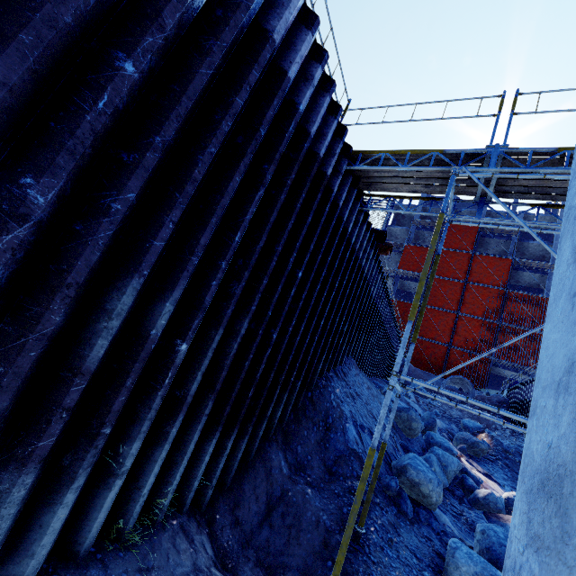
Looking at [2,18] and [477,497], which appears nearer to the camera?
[2,18]

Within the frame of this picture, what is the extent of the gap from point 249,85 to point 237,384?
4270 mm

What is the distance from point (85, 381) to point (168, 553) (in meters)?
2.62

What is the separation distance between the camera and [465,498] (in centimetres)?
930

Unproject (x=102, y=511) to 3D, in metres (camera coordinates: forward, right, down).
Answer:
(3.11, -2.00, 2.41)

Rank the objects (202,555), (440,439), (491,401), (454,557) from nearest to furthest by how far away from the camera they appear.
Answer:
(202,555) → (454,557) → (440,439) → (491,401)

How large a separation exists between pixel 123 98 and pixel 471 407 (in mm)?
26100

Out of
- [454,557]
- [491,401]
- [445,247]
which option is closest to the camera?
[454,557]

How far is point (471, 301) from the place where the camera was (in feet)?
108

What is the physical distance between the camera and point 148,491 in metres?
3.60

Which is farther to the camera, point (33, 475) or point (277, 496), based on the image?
point (277, 496)

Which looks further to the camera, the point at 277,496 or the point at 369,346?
the point at 369,346

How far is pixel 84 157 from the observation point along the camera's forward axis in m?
2.30

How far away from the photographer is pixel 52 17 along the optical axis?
195cm

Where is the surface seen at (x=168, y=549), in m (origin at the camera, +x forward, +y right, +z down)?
(3.61, -1.50, 3.28)

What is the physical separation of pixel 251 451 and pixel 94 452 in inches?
135

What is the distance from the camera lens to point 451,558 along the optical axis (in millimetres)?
5211

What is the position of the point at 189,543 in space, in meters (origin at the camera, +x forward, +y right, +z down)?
(3.92, -1.34, 3.47)

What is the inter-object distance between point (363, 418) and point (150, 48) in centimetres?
897

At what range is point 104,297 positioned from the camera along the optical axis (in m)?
2.73

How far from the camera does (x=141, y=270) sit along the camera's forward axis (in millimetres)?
2885

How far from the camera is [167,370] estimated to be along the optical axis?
11.4 feet

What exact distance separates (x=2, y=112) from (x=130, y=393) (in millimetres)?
2680
